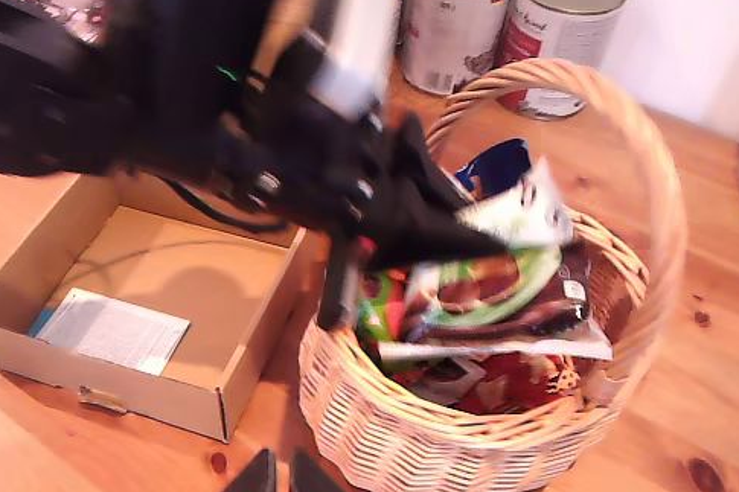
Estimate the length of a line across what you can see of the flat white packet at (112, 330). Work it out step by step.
Real size ≈ 10.7 cm
Edges: (52, 313), (174, 348)
Size in pixels = √((174 - 52)² + (348 - 313)²) = 127 px
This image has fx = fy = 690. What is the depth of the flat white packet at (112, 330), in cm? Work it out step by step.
Distance from the camera = focal length · real size / size in pixels = 690 · 10.7 / 127 = 58.1 cm
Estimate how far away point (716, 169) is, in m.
0.660
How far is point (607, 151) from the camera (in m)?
0.678
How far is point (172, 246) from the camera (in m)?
0.605
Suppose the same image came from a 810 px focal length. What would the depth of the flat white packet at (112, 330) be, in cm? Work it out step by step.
Distance from the camera = focal length · real size / size in pixels = 810 · 10.7 / 127 = 68.2 cm
